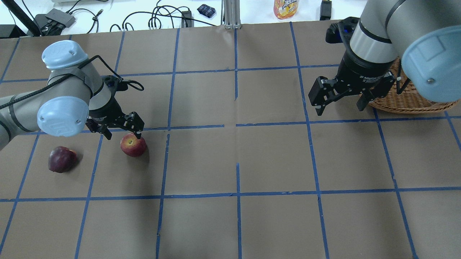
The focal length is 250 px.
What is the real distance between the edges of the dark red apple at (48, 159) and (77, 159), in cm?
7.8
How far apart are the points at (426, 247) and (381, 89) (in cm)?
52.4
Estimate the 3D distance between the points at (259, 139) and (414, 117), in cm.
53.3
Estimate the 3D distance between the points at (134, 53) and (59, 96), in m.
0.654
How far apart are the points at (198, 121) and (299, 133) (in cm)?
35.6
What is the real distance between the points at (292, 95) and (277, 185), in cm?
33.9
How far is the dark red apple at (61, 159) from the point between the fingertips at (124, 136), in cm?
23.1
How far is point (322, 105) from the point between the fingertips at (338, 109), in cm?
6.1
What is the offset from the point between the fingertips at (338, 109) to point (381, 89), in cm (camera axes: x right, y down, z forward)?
5.8, -3.5, -6.1
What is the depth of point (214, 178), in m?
0.809
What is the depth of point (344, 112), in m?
0.881
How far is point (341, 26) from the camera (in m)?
0.441
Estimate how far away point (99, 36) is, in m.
1.103
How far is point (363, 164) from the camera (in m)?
0.802
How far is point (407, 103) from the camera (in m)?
0.868
